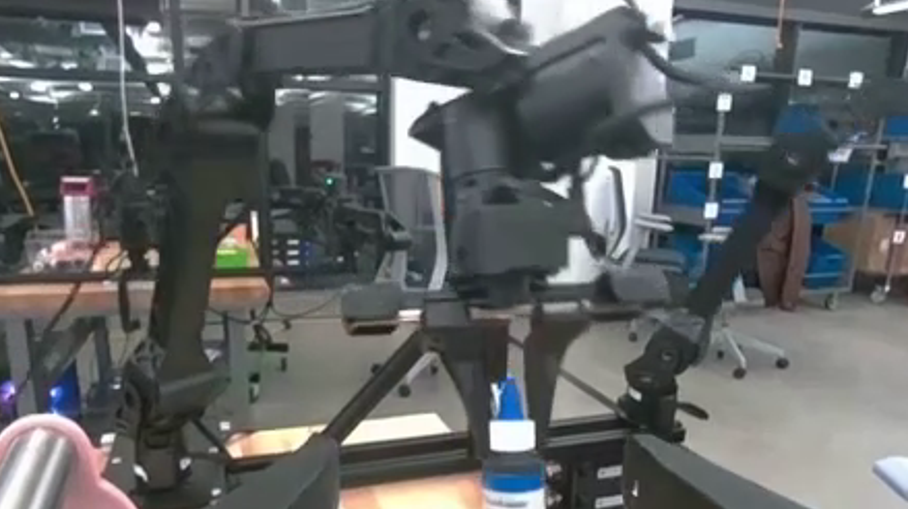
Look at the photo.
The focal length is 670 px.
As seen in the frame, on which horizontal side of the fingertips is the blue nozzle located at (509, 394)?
right
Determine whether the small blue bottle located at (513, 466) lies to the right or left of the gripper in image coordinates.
right
